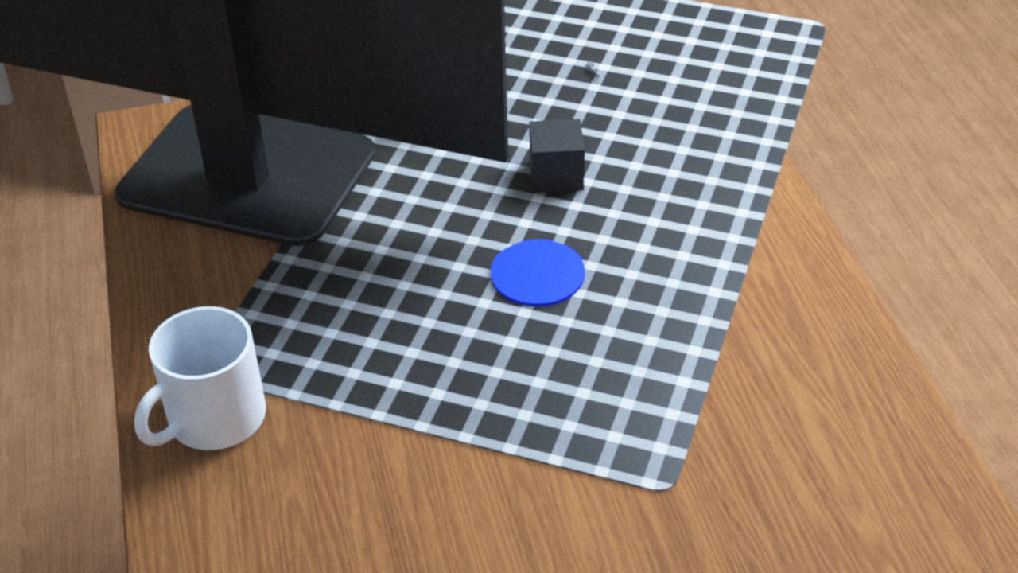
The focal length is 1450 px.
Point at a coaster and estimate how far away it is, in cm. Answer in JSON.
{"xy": [538, 273], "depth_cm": 131.5}
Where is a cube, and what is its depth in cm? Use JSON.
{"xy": [557, 155], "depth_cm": 137.5}
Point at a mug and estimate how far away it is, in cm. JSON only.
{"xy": [208, 398], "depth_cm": 113.4}
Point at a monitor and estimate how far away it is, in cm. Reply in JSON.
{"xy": [281, 73], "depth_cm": 132.5}
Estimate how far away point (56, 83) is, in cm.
274.2
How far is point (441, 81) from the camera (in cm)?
126.9
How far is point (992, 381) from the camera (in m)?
2.140
